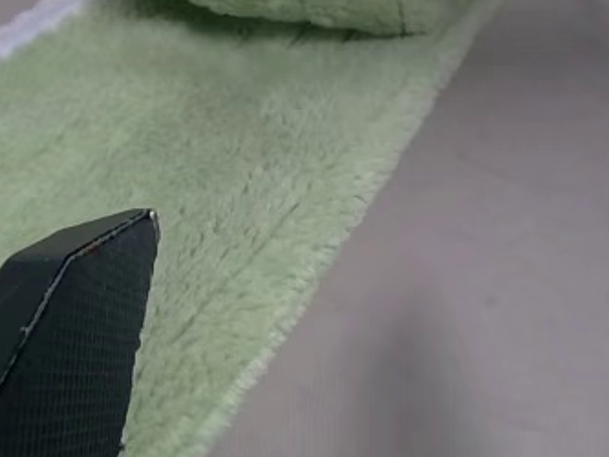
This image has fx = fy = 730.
What depth does the camera see the towel at (211, 130) at?
Options: 18.3cm | 39.9cm | 86.8cm | 189.1cm
18.3cm
Depth reading at point (496, 161)?
Options: 34.3cm | 18.9cm
18.9cm
I want the one farther from the camera, point (412, 233) or point (507, 99).
Options: point (412, 233) | point (507, 99)
point (507, 99)
So how far away from us is point (169, 33) in this picture?
Options: 21.0cm | 12.4cm
21.0cm
